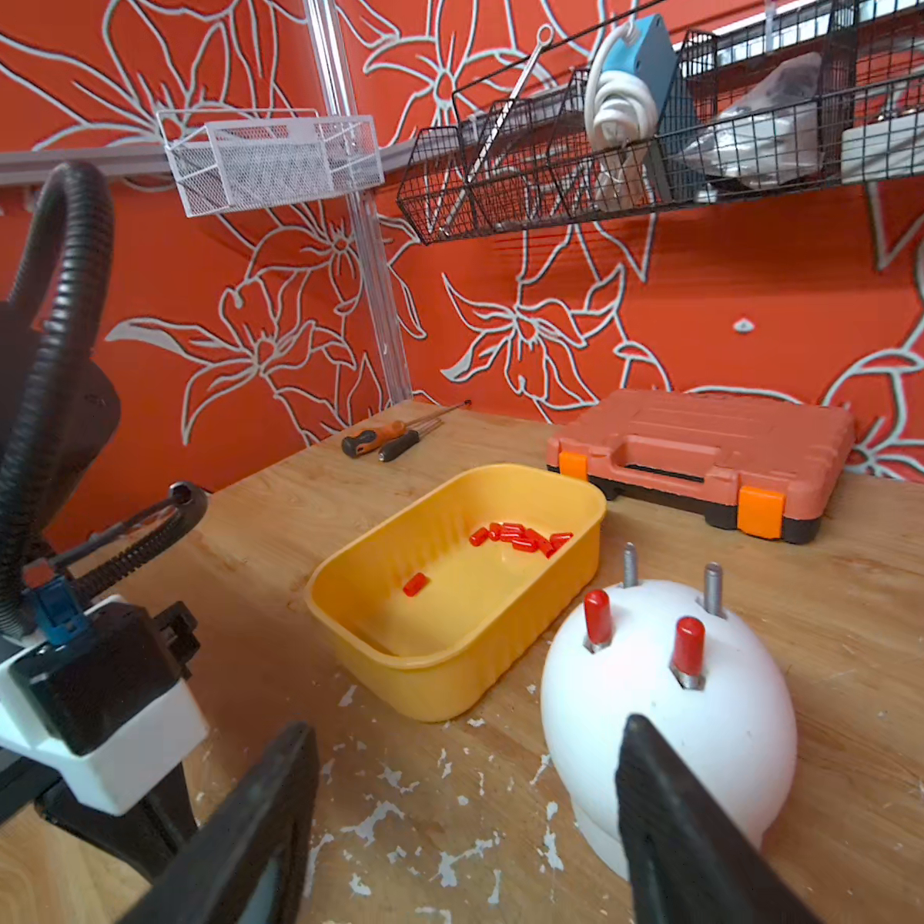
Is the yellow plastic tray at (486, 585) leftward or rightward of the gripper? Going by the photo, right.
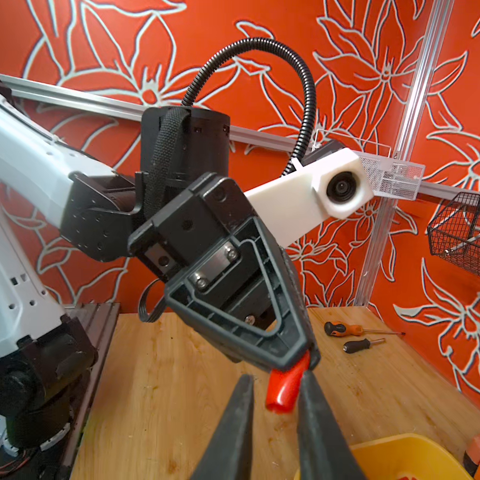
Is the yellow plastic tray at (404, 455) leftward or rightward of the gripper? Going by the photo, right.
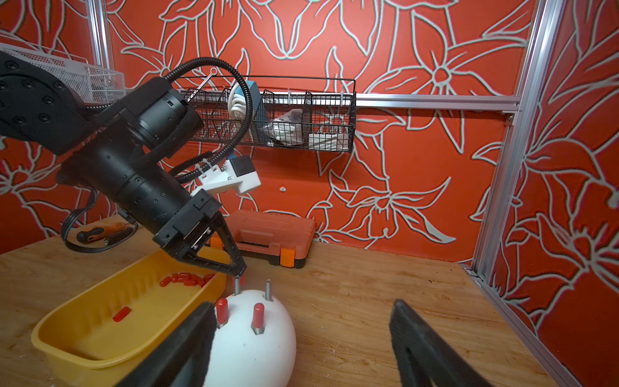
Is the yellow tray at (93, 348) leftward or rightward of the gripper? Going by the photo, left.
